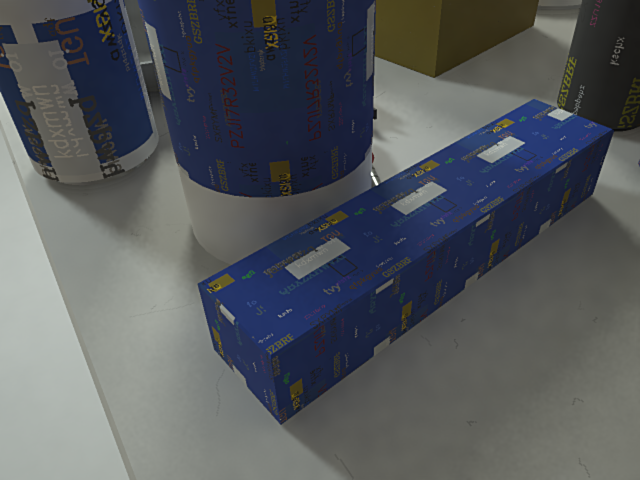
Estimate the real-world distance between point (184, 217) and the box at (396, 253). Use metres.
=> 0.12 m
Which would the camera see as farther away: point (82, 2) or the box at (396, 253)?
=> point (82, 2)
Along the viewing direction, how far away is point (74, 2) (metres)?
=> 0.25 m
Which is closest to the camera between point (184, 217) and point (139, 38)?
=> point (184, 217)
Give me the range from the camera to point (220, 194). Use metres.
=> 0.23 m
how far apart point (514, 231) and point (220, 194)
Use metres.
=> 0.12 m
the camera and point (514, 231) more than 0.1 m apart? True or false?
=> true
